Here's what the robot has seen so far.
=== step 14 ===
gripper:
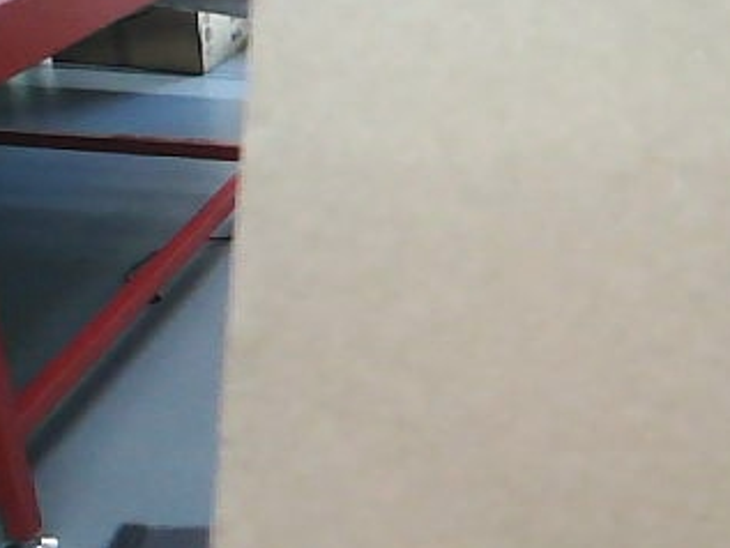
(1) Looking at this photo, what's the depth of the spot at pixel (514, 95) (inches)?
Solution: 3.4 in
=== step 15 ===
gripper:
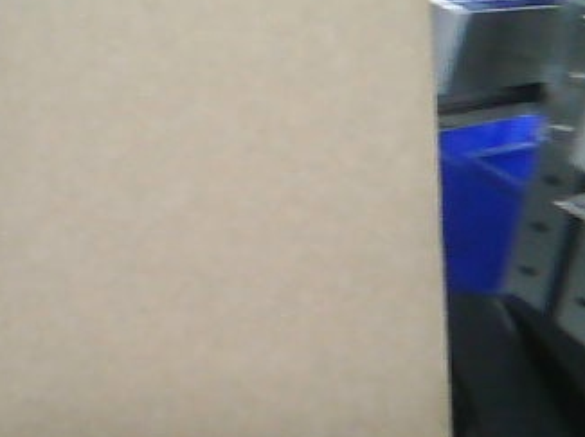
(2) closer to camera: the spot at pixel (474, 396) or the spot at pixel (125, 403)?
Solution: the spot at pixel (125, 403)
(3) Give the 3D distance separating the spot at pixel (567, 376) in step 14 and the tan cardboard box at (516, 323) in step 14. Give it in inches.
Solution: 0.2 in
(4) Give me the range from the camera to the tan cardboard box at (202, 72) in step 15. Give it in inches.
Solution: 3.4 in
